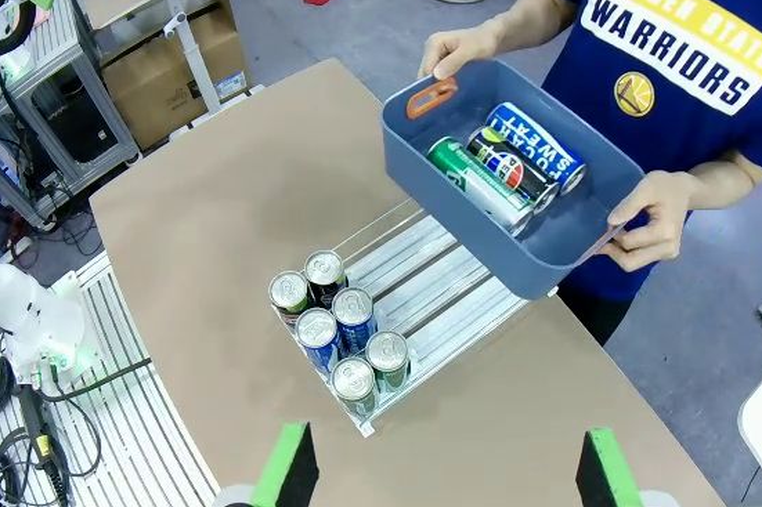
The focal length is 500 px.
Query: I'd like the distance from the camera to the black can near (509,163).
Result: 533mm.
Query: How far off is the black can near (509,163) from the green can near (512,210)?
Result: 62mm.
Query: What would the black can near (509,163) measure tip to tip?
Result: 116mm.
